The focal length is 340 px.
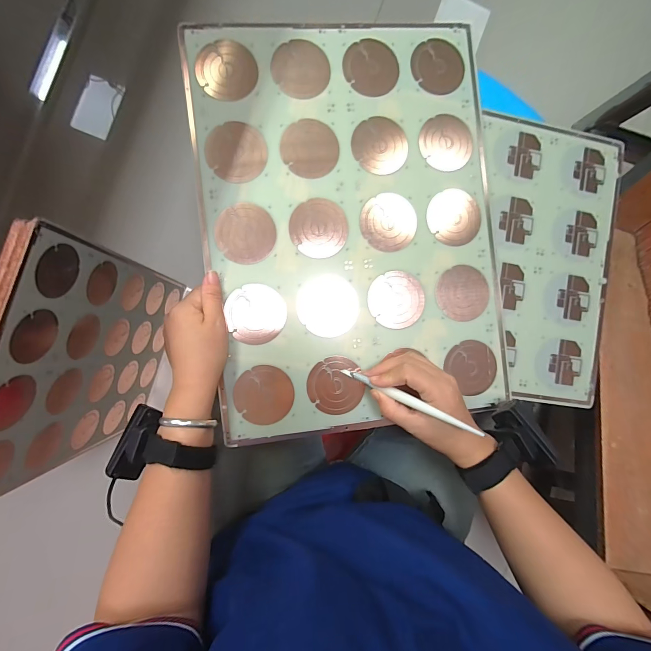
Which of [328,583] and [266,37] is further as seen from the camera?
[266,37]

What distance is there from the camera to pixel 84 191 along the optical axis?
75.5cm

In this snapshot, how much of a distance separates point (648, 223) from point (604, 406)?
0.336m

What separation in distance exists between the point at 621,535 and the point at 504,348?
361 millimetres

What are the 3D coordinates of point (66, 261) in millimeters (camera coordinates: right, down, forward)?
(-304, -75, 403)

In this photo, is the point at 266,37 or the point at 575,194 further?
the point at 575,194

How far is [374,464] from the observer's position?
1.572ft

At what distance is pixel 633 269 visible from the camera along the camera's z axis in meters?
0.598

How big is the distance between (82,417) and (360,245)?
50.5 centimetres

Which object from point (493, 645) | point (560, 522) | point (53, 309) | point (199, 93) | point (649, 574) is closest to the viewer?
point (493, 645)

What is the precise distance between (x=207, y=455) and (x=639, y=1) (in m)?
2.099

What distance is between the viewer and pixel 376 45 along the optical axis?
38.7 centimetres

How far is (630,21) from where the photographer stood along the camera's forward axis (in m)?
1.341

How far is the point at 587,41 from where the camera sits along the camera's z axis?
149.7 cm

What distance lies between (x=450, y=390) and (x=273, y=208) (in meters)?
0.264

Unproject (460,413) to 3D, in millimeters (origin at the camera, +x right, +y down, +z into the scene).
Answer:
(132, 86, 326)

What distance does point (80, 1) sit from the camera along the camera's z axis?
2.136 feet

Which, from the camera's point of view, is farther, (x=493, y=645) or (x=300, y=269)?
(x=300, y=269)

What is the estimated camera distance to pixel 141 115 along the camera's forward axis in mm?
761

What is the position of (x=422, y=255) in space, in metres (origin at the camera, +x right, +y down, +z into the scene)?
(0.112, -0.080, 0.389)

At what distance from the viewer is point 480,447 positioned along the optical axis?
32.9cm

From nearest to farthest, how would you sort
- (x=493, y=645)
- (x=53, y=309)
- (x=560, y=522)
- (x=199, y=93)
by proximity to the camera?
(x=493, y=645), (x=560, y=522), (x=199, y=93), (x=53, y=309)

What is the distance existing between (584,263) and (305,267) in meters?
0.340
